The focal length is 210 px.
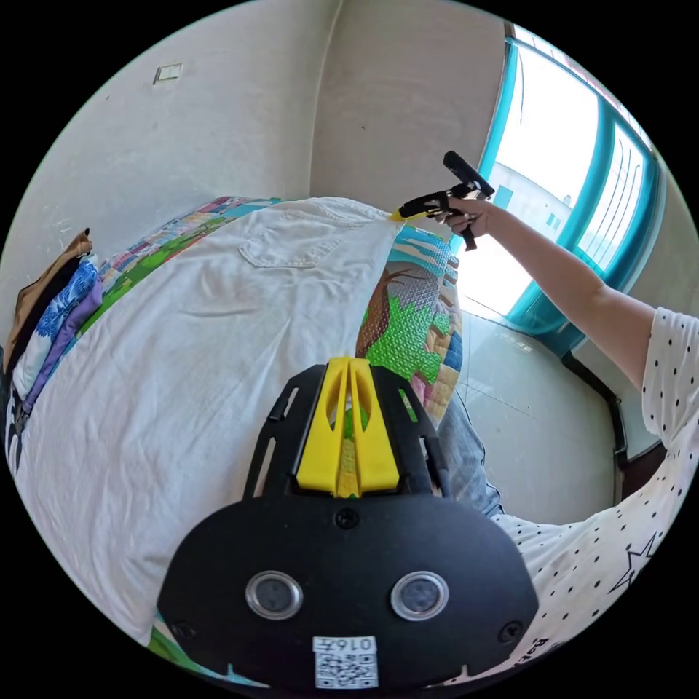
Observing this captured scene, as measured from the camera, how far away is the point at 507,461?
3.567 ft

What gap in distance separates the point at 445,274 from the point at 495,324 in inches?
79.51

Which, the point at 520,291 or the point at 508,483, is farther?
the point at 520,291

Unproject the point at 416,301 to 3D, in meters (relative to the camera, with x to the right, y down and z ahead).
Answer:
(0.134, -0.115, 0.417)

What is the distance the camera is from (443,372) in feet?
1.335

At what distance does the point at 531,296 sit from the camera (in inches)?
69.70

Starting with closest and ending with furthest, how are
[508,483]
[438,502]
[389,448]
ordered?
[438,502], [389,448], [508,483]

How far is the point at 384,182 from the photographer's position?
1.516 metres

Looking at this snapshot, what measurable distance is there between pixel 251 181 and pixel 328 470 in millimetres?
1952

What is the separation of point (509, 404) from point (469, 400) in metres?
0.434

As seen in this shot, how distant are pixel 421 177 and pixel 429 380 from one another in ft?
6.422

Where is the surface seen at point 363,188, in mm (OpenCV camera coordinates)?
(106, -1653, 1648)

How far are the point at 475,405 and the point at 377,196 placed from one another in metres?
2.052

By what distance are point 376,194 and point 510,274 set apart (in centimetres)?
166.3

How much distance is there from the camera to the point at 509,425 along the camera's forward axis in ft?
4.137

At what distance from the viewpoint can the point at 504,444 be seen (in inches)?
45.89

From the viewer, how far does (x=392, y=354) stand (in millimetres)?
330

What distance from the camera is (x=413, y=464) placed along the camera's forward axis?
0.211ft

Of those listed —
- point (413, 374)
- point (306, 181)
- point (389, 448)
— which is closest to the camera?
point (389, 448)

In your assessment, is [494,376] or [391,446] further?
[494,376]

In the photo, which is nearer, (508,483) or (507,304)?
(508,483)

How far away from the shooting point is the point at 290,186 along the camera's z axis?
1562 millimetres

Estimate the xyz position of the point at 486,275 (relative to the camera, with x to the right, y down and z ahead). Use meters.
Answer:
(1.524, -0.916, 1.956)
